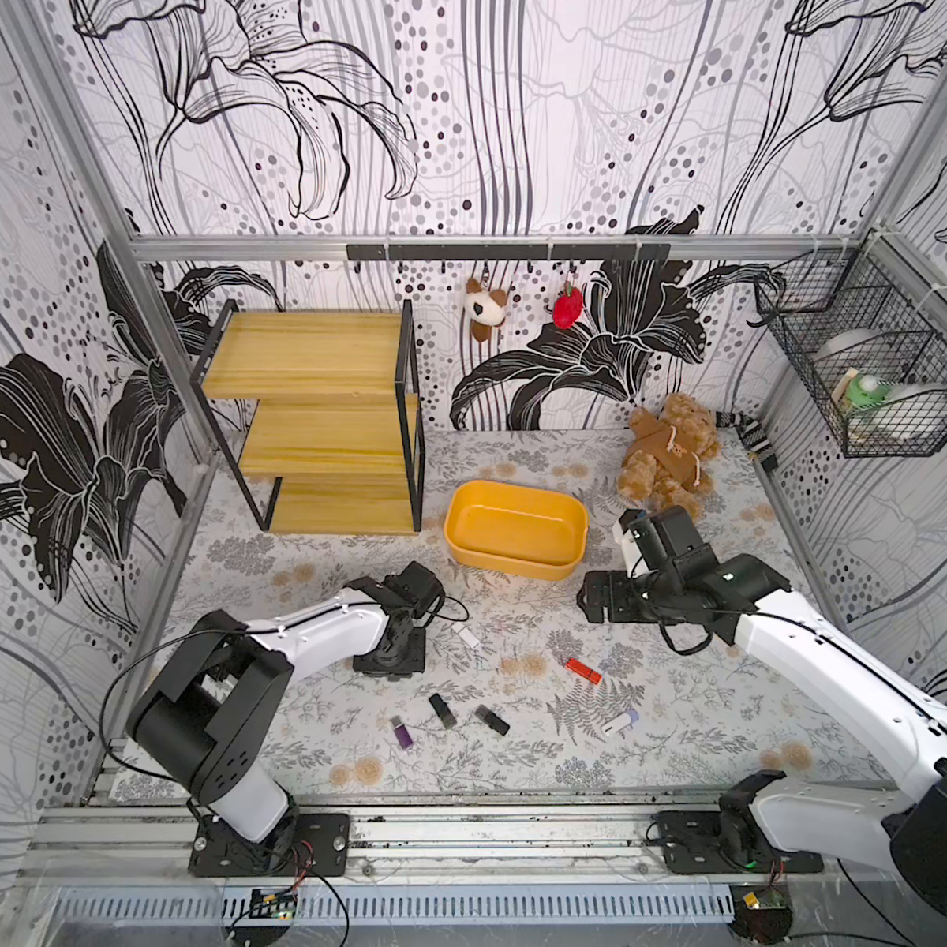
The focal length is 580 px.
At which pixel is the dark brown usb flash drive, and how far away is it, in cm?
(501, 727), 85.0 cm
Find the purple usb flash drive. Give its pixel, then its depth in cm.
(403, 735), 84.5 cm
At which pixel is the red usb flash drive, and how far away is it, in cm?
(577, 666), 91.2 cm
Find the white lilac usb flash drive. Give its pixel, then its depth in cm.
(630, 717), 85.0 cm
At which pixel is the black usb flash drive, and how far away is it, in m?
(446, 715), 0.859 m
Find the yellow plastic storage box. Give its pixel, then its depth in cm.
(524, 530), 109.7 cm
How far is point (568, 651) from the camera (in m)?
0.928
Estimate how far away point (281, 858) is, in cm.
68.0
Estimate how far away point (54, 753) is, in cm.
81.3
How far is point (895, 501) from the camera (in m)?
0.899
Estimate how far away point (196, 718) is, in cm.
46.9
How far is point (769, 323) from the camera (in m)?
1.092
